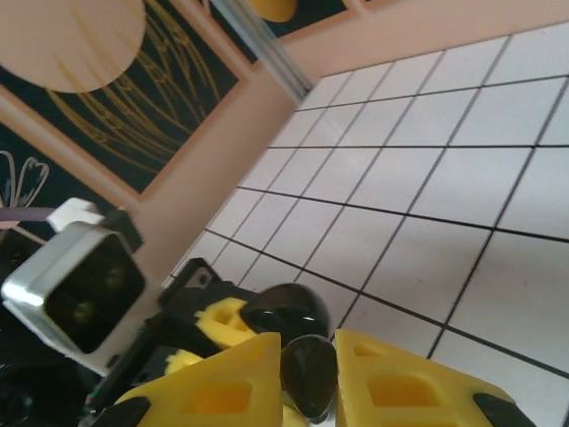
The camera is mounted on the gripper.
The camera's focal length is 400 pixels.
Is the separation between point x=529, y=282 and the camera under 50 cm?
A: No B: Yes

B

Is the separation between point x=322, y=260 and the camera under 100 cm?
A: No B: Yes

B

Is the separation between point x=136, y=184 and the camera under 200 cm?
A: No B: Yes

B

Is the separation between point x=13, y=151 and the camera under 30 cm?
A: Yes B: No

B

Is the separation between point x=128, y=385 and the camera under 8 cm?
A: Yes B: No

B

